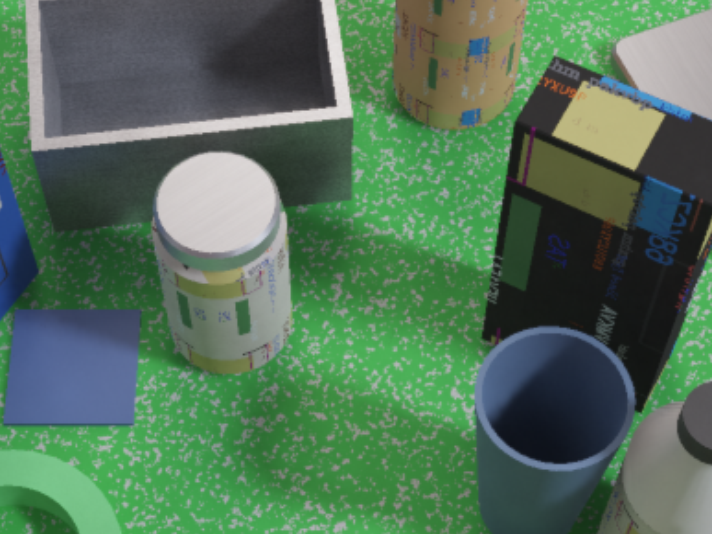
Operator: the depth at the bottle at (x=683, y=499)? (Unit: cm) Answer in a sentence.
Robot: The bottle at (x=683, y=499) lies at roughly 66 cm from the camera.
Operator: please estimate depth for the cup at (x=547, y=420)
(Unit: cm) Answer in a sentence.
Robot: The camera sees the cup at (x=547, y=420) at a depth of 76 cm.
Operator: depth from camera for the bin at (x=186, y=76)
(Unit: cm) Answer in a sentence.
Robot: The bin at (x=186, y=76) lies at roughly 91 cm from the camera.
Operator: Could you estimate how far the can at (x=460, y=4) is from the camera? (Unit: cm) Answer in a sentence.
Robot: In this image, the depth of the can at (x=460, y=4) is roughly 80 cm.
Operator: How much distance separates the camera from the spot at (x=501, y=269)? (Unit: cm) Answer in a sentence.
Robot: The spot at (x=501, y=269) appears at a camera distance of 76 cm.
Operator: Is the distance from the camera to the spot at (x=516, y=394) smaller than the distance from the camera to the spot at (x=105, y=8)? (yes/no)
Robot: yes
